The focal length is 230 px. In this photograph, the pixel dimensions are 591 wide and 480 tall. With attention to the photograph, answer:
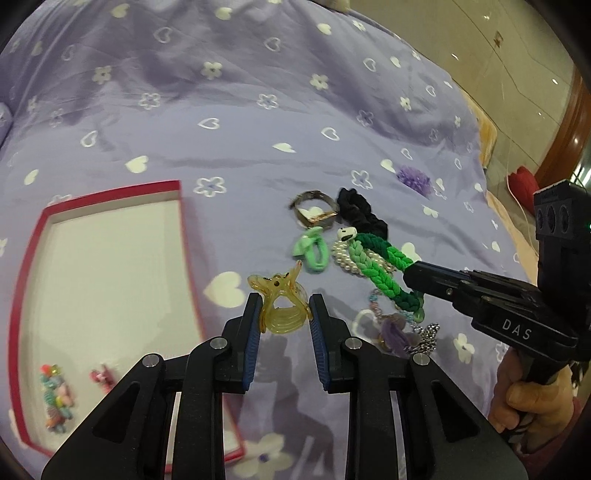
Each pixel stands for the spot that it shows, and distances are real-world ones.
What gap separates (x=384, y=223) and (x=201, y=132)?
32.5cm

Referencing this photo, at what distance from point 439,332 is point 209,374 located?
0.256 metres

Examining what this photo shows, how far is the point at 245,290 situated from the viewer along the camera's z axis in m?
0.205

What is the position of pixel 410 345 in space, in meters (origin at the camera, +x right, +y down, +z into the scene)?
(0.119, 0.098, 0.178)

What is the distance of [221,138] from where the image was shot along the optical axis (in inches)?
13.49

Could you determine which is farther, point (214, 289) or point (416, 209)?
point (416, 209)

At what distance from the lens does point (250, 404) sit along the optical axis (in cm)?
13.7

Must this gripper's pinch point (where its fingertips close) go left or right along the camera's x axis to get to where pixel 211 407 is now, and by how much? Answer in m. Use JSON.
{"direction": "left", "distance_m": 0.020}

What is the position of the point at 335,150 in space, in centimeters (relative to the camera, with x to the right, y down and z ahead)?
(9.6, -17.7, 40.5)

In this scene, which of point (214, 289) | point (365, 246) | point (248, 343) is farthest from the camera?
point (214, 289)

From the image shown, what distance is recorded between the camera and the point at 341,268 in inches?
9.69

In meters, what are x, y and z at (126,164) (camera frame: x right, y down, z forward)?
(-0.252, -0.125, 0.284)

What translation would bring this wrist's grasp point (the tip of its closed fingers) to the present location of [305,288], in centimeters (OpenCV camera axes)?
(2.0, 1.0, 9.0)

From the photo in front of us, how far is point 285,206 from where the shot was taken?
0.291 meters

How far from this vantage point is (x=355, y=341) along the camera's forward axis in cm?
7.9

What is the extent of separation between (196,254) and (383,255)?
176 millimetres

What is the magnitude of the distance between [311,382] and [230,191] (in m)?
0.243

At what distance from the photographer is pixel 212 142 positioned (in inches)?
13.15

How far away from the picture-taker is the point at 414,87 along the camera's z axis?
1.519ft

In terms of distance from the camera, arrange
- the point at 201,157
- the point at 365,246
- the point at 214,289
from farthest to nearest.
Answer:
1. the point at 201,157
2. the point at 214,289
3. the point at 365,246

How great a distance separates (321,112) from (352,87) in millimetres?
112

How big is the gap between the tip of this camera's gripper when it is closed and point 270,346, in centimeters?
6.7

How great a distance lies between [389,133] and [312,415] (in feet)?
2.005

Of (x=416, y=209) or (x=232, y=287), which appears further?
(x=416, y=209)

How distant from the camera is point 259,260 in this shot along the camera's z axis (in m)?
0.231

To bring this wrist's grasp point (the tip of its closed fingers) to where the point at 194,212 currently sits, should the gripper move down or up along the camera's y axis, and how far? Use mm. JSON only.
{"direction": "up", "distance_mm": 72}
